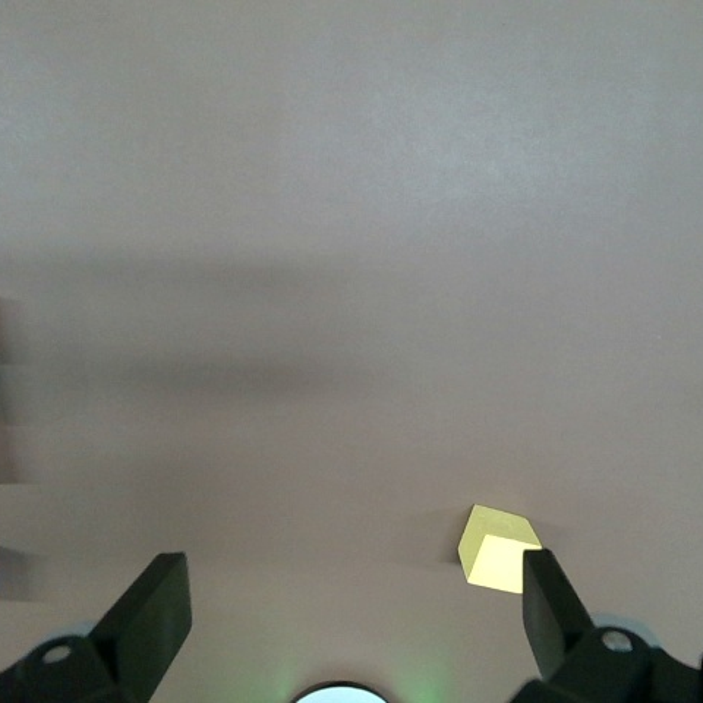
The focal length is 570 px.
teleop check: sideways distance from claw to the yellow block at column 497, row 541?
I'd say 11.7 centimetres to the right.

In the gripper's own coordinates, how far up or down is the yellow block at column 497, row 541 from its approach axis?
Move 17.4 centimetres down.

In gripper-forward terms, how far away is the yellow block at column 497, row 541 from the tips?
That'd be 38.5 centimetres.

